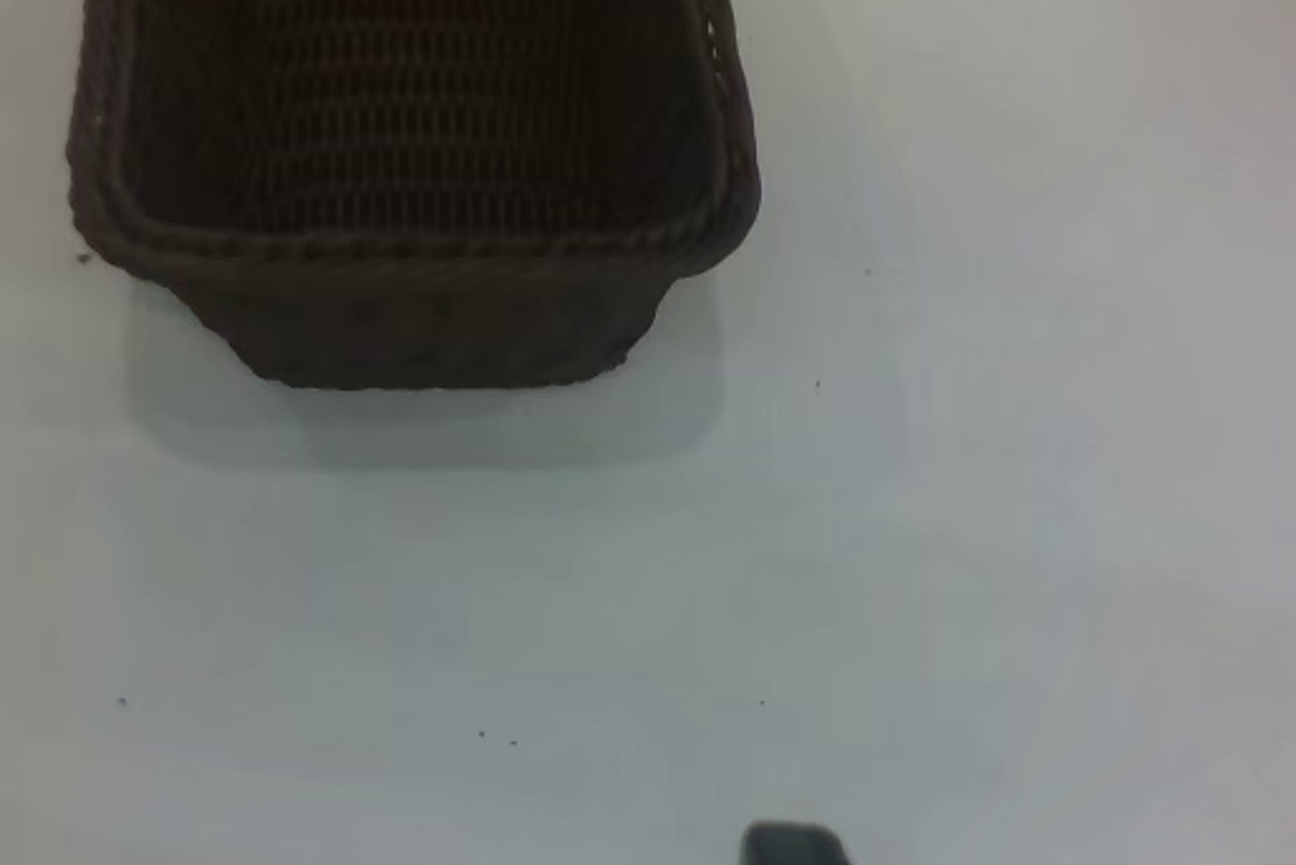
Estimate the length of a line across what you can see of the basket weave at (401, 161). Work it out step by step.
Actual size ≈ 18.5 cm
Endpoints: (71, 161), (755, 161)
Apparent size = 755 - 71 = 684 px
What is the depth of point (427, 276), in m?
0.40
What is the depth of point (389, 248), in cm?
39.9
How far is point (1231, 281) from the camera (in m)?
0.58
